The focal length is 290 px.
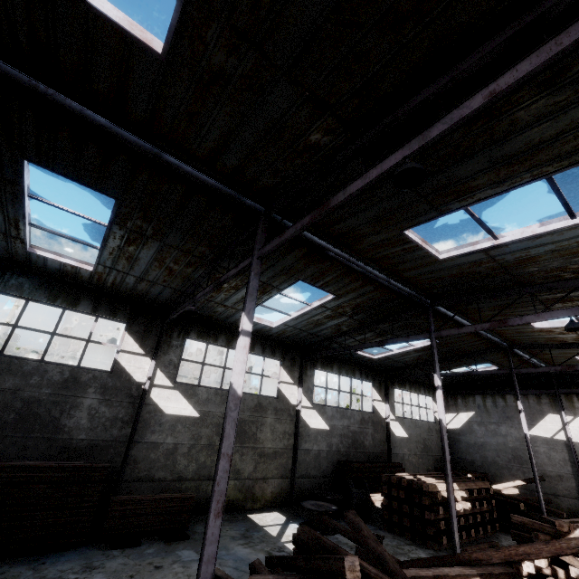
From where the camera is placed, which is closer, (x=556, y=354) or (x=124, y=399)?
(x=124, y=399)

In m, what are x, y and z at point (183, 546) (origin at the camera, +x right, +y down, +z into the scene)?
(-3.24, 7.85, 8.83)

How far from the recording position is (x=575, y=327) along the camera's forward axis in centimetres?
816

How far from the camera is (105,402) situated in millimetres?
10906

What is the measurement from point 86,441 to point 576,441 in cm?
2669

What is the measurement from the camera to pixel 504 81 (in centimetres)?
317

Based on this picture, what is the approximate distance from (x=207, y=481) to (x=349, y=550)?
6.07 metres

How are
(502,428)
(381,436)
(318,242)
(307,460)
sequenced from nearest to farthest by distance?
(318,242) → (307,460) → (381,436) → (502,428)

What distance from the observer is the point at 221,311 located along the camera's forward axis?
1333 centimetres

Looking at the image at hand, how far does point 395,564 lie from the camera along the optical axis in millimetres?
5332

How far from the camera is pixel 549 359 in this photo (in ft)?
57.4

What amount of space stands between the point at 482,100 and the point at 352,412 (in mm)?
18221

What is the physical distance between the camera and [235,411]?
18.4 feet

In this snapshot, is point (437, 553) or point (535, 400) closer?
point (437, 553)

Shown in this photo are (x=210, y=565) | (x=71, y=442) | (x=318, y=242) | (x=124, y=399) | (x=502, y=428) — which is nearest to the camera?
(x=210, y=565)

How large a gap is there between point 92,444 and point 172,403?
2.92 m

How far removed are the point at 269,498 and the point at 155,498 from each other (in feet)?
20.0

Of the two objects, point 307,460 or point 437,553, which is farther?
point 307,460

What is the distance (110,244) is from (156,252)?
4.50ft

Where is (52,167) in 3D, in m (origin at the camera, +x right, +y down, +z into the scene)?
(-5.48, -2.81, 6.68)

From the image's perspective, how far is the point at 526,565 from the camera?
7938mm

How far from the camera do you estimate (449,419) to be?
24234mm

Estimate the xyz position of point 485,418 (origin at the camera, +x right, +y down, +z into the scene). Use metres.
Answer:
(15.06, 9.92, 22.27)
